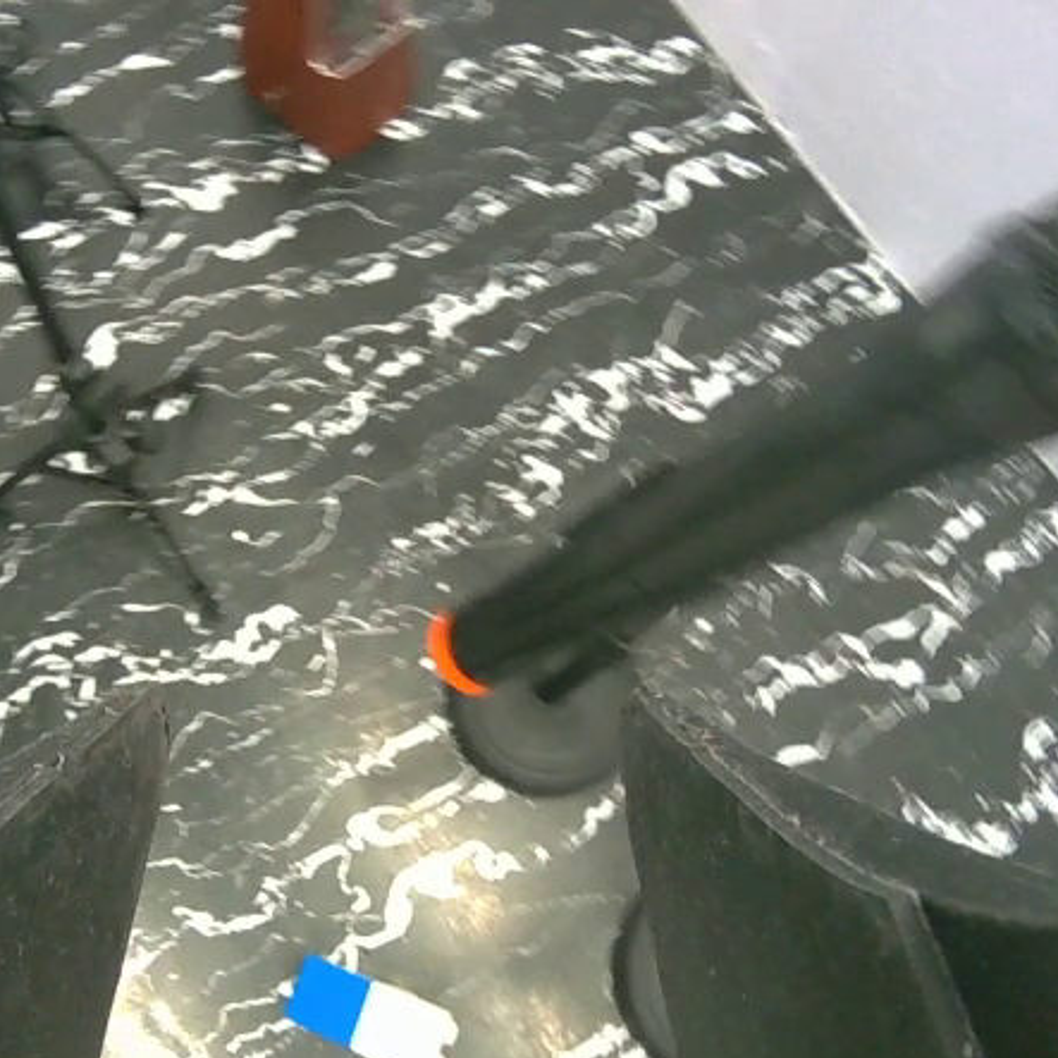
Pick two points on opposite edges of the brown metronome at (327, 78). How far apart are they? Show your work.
Real span ≈ 12.0 cm
Edges: (244, 78), (414, 78)
Span in pixels = 414 − 244 = 170 px
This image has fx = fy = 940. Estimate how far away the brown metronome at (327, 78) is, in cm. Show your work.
Depth = focal length × real span ÷ span in pixels = 940 × 12.0 ÷ 170 = 66.4 cm
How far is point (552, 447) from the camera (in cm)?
60.7
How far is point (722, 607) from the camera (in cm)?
58.2
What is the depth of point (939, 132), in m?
0.606
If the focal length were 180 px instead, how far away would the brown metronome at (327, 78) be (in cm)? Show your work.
Depth = focal length × real span ÷ span in pixels = 180 × 12.0 ÷ 170 = 12.7 cm
